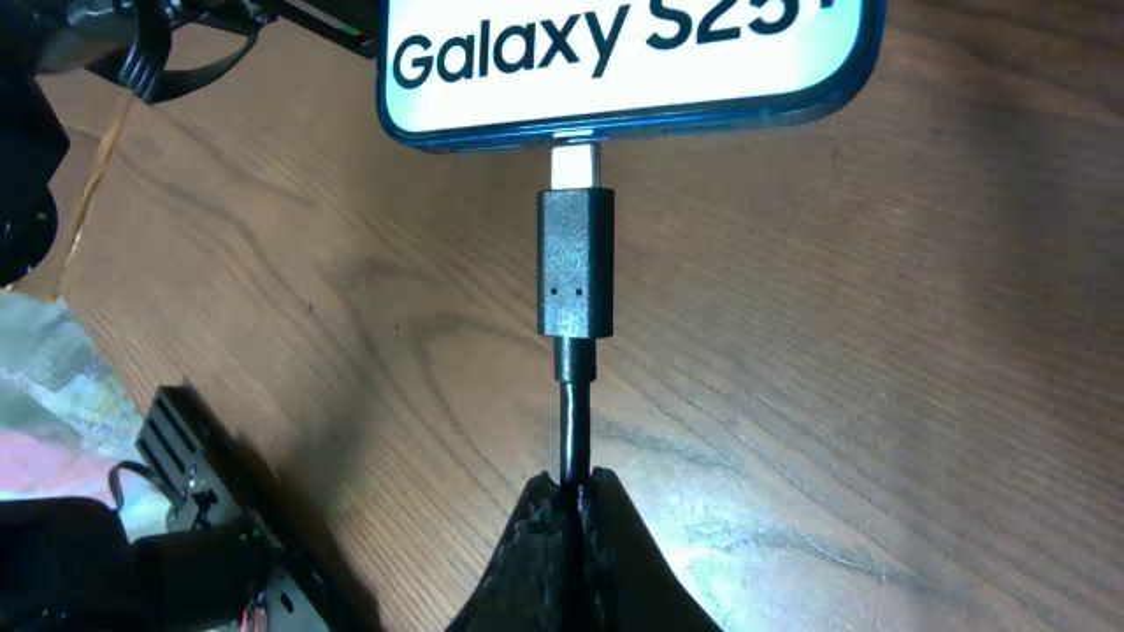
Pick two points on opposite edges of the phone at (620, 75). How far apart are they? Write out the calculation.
True size: about 7.1 cm
Edges: (380, 75), (868, 75)
Size in pixels = 868 - 380 = 488 px
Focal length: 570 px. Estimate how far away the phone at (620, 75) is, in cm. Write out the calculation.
Depth = focal length * true size / size in pixels = 570 * 7.1 / 488 = 8.3 cm
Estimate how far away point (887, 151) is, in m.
0.24
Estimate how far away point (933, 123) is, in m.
0.23
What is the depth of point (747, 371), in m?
0.25
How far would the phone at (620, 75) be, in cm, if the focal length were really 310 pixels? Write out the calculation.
Depth = focal length * true size / size in pixels = 310 * 7.1 / 488 = 4.5 cm
